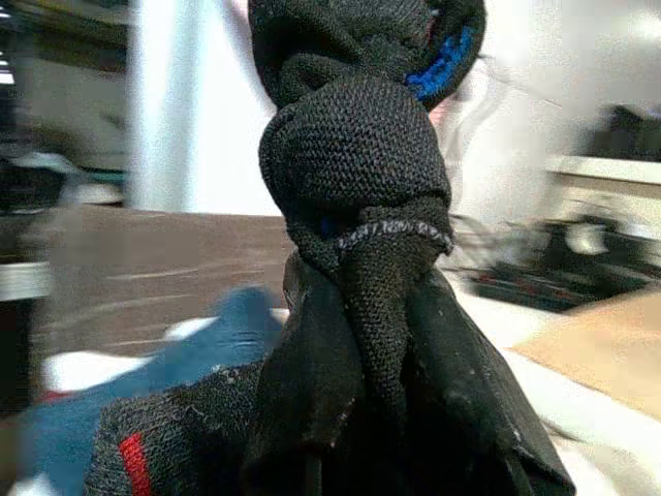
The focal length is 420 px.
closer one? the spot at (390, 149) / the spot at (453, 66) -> The spot at (390, 149) is closer.
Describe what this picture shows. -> A black gripper pinches a bunched piece of dark knit fabric with a blue patch, with more fabric below and a blurry, cluttered room behind it.
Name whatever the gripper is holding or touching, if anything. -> A dark knit sock-like fabric item
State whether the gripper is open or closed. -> Closed on something
